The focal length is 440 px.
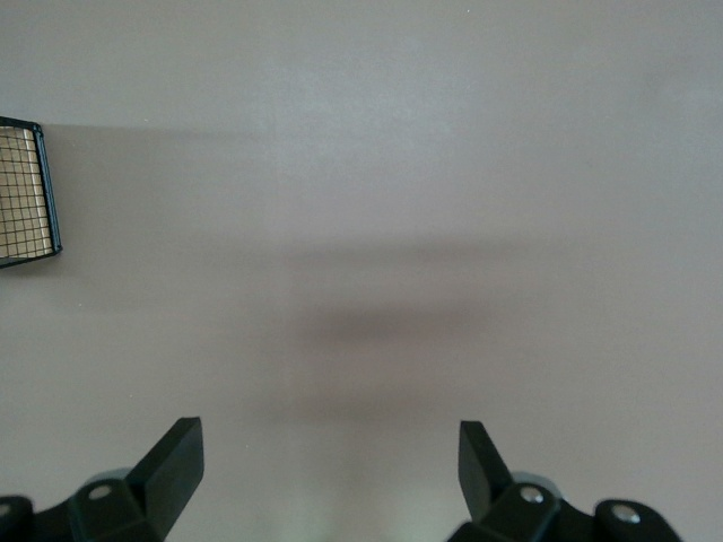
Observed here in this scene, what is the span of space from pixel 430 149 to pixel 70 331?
0.518 meters

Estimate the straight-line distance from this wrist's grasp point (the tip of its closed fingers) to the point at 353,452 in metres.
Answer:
0.476

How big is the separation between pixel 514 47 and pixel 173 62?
1.273ft

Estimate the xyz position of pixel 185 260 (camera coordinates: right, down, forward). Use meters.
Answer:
(-0.224, -0.016, 0.546)

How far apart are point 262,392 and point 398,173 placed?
335 mm

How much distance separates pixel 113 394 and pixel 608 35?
75.6 cm

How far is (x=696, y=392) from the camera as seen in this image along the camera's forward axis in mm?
575

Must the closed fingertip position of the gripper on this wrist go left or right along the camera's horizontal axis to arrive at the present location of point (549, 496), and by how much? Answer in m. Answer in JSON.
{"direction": "right", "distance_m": 0.055}

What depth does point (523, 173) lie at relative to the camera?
20.37 inches

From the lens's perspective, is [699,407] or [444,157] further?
[699,407]

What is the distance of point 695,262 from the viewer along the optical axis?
0.538 meters

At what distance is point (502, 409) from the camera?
0.584 metres

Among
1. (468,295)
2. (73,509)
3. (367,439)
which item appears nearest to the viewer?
(73,509)

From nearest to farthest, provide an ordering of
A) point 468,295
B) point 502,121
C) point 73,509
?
point 73,509 < point 502,121 < point 468,295

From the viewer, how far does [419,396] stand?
581 mm

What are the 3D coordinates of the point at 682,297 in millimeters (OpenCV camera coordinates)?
(403, 31, 548)

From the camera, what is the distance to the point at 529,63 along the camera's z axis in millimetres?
491

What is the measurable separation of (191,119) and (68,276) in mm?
258

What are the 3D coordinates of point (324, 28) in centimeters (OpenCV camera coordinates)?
(-4.4, -27.3, 48.6)

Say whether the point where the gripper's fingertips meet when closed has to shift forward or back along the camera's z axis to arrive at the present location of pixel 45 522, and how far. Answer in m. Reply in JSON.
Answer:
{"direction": "back", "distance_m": 0.061}

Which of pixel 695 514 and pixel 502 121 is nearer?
pixel 502 121

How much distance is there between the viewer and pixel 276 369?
0.576m

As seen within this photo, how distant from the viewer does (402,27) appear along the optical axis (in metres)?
0.485

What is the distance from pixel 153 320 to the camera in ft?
1.851

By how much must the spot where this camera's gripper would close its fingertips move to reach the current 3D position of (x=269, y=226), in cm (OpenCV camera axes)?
(-10.5, -11.7, 37.2)

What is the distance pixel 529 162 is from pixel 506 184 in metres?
0.036
